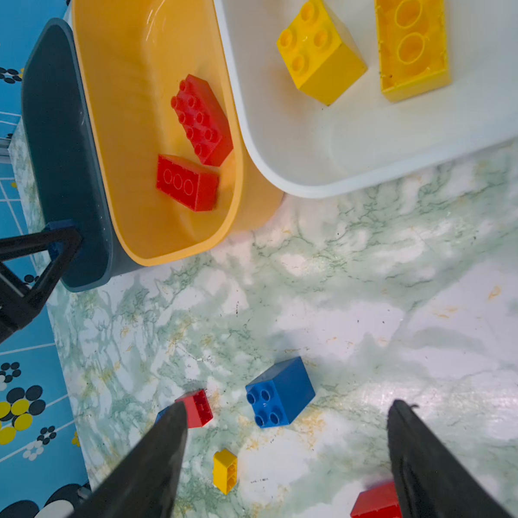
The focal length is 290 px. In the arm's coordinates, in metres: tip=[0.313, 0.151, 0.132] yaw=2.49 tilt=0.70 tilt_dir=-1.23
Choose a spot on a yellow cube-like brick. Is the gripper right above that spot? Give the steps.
Yellow cube-like brick: at (224, 457)
Where the gripper would land: (387, 316)
Offset right in the picture ≈ -0.159 m
Offset up in the picture ≈ -0.170 m
Picture right, in the arm's axes = (cos(yaw), sin(yaw)) = (cos(2.49), sin(2.49)) = (-0.795, 0.606)
Picture up, in the arm's axes = (-sin(yaw), cos(yaw)) = (-0.606, -0.795)
Move = offset right × picture right + offset up × picture up = -0.159 × (-0.795, 0.606) + (-0.170) × (-0.606, -0.795) = (0.229, 0.039) m
Target = tip + move = (0.313, 0.151) + (0.229, 0.039) = (0.542, 0.190) m
Length of the move = √(0.229² + 0.039²) = 0.232 m
Lined up (within 0.02 m)? 0.232 ≥ 0.02, so no
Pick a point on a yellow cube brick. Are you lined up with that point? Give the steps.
Yellow cube brick: at (316, 45)
Where the gripper would land: (387, 316)
Offset right in the picture ≈ -0.027 m
Offset up in the picture ≈ 0.146 m
Picture right, in the arm's axes = (cos(yaw), sin(yaw)) = (cos(2.49), sin(2.49)) = (-0.795, 0.606)
Picture up, in the arm's axes = (-sin(yaw), cos(yaw)) = (-0.606, -0.795)
Move = offset right × picture right + offset up × picture up = -0.027 × (-0.795, 0.606) + 0.146 × (-0.606, -0.795) = (-0.067, -0.132) m
Target = tip + move = (0.313, 0.151) + (-0.067, -0.132) = (0.246, 0.019) m
Length of the move = √((-0.067)² + (-0.132)²) = 0.148 m
Lined up (within 0.02 m)? 0.148 ≥ 0.02, so no
